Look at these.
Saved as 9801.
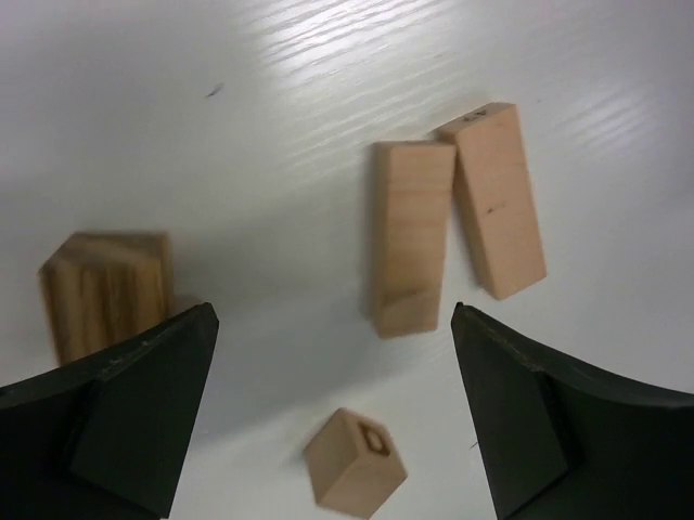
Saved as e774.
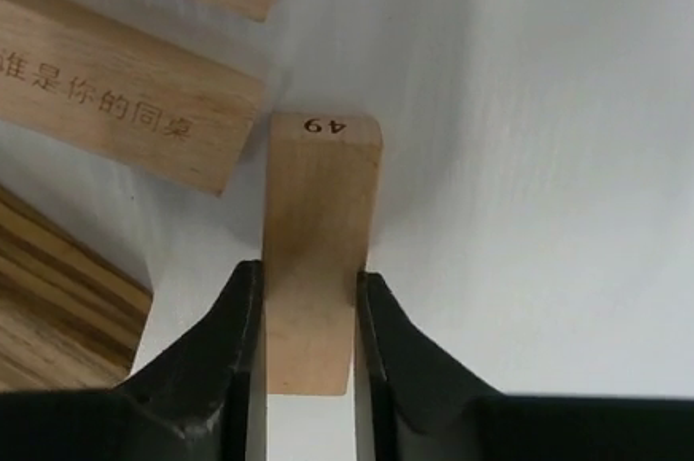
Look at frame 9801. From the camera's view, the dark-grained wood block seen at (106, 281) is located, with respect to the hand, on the left.
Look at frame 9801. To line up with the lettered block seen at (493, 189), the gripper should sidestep right.
